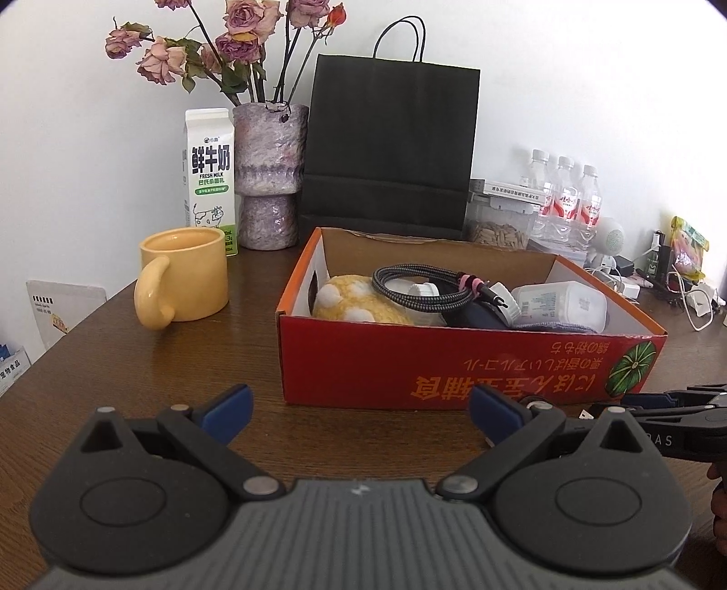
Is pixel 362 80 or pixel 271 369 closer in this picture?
pixel 271 369

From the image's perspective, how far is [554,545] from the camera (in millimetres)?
37

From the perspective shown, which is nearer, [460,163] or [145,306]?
[145,306]

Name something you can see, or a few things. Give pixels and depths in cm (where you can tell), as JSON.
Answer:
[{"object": "milk carton", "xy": [209, 177], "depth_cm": 43.1}, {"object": "red cardboard box", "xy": [455, 363], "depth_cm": 20.6}, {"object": "yellow mug", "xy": [184, 277], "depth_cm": 29.0}, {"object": "black paper bag", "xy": [391, 145], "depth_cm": 46.5}, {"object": "braided cable", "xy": [423, 286]}]

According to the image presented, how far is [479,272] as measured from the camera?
1.373 feet

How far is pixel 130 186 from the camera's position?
22.99 inches

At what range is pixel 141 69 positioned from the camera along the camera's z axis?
0.985 ft

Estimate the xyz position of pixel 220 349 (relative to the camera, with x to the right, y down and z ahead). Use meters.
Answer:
(-0.123, 0.040, 0.276)

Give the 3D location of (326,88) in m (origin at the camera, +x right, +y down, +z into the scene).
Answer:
(-0.052, -0.321, 0.433)

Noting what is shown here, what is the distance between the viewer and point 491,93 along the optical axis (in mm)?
509

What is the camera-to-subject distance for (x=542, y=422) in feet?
0.266

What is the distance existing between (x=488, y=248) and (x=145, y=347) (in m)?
0.400

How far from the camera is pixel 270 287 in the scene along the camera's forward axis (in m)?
0.405

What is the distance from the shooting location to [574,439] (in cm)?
7.7

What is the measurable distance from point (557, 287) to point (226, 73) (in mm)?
526

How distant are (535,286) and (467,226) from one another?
269 millimetres

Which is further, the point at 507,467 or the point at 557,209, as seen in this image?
the point at 557,209

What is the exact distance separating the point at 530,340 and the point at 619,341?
0.292ft
